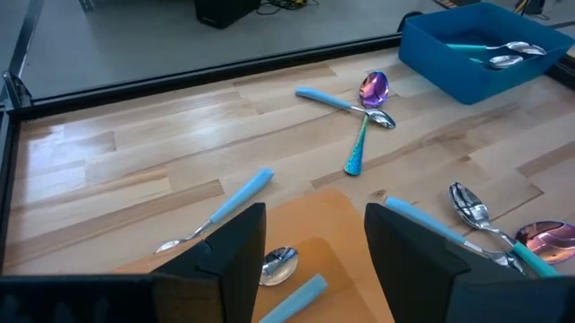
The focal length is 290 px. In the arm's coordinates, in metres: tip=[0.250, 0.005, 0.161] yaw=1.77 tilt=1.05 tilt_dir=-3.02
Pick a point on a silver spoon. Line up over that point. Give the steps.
Silver spoon: at (280, 266)
Going straight down, the gripper lands at: (277, 320)
Gap right in the picture ≈ 0.000 m
Gap up in the picture ≈ 0.043 m
Picture right, in the arm's axes = (cos(yaw), sin(yaw)) = (cos(1.77), sin(1.77)) = (-0.198, 0.980)
Picture up, in the arm's axes = (-sin(yaw), cos(yaw)) = (-0.980, -0.198)
Move = gap right × picture right + gap up × picture up = 0.000 × (-0.198, 0.980) + 0.043 × (-0.980, -0.198) = (-0.042, -0.009) m
Goal = tip + move = (0.250, 0.005) + (-0.042, -0.009) = (0.208, -0.004) m
Length of the move = √((-0.042)² + (-0.009)²) = 0.043 m
Lined up already (within 0.02 m)? 0.043 ≥ 0.02, so no
